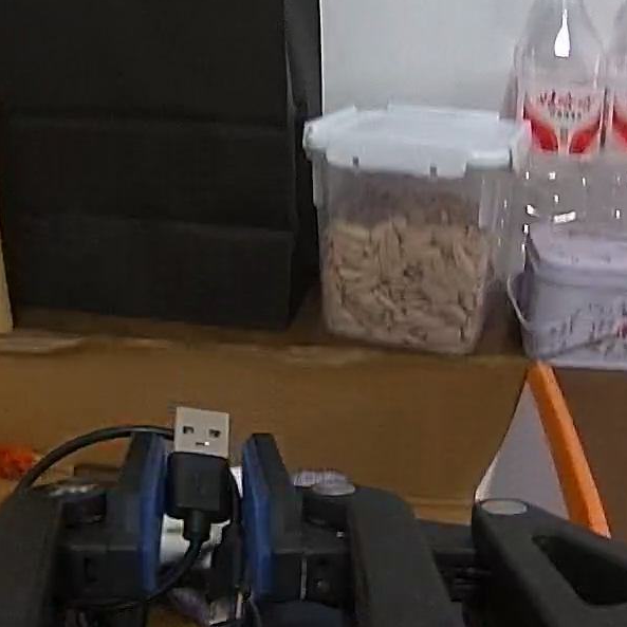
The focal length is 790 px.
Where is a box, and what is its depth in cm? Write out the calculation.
Position in the image: (409, 187)
Endpoints: (319, 212), (494, 237)
Span in pixels = √((494 − 319)² + (237 − 212)²) = 177 px
True span ≈ 10.1 cm
Depth = focal length × true span / span in pixels = 790 × 10.1 / 177 = 45.1 cm
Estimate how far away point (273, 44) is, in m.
0.43
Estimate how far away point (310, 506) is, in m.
0.10
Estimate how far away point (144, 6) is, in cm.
45.4
